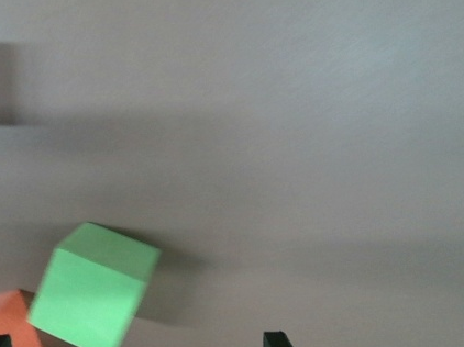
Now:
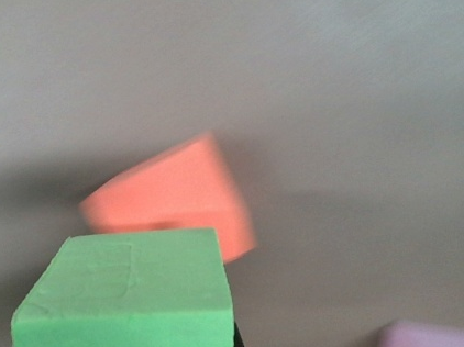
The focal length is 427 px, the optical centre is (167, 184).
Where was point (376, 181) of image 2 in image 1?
[145, 343]
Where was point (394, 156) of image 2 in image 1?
[159, 328]
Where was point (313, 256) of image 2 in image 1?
out of view
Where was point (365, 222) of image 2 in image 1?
out of view
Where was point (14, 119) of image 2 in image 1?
out of view
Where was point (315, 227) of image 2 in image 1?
out of view
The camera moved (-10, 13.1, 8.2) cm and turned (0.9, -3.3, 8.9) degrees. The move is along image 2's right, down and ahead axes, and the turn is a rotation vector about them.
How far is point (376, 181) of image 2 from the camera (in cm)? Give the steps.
Same point in image 1: (145, 343)
Lens distortion: small
Corrected for the turn = (145, 343) rotated by (-0.9, 3.3, -8.9) degrees = (195, 350)
Disparity in x = 195 - 376 = -181 px
Pixels from centre = 195 - 167 = 28 px
Depth = (focal length * move right - pixels from centre * move ahead) / disparity = (427 * (-10) - 28 * 8.2) / (-181) = (-4270 - 229.6) / (-181) = -4499.6 / (-181) = 24.9 cm
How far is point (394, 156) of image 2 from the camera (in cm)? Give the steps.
Same point in image 1: (159, 328)
Lens distortion: small
Corrected for the turn = (159, 328) rotated by (-0.9, 3.3, -8.9) degrees = (207, 333)
Disparity in x = 207 - 394 = -187 px
Pixels from centre = 207 - 167 = 40 px
Depth = (focal length * move right - pixels from centre * move ahead) / disparity = (427 * (-10) - 40 * 8.2) / (-187) = (-4270 - 328) / (-187) = -4598 / (-187) = 24.6 cm
